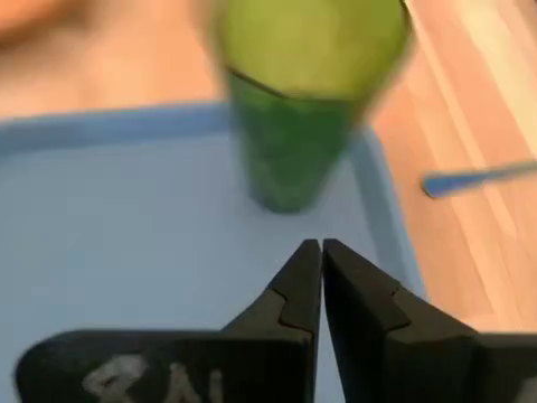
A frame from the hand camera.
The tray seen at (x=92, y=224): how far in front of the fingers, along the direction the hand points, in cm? approx. 15.5 cm
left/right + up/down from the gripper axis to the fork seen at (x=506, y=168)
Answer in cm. right: 18.8 cm / down: 2.9 cm
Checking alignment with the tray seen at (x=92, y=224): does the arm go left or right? left
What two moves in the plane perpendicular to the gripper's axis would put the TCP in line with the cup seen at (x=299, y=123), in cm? left: 0.2 cm / up: 3.1 cm
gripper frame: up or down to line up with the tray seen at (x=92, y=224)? down
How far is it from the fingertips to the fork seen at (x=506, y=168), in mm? approx. 285 mm
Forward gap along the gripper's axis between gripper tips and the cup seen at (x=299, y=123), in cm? approx. 6.9 cm
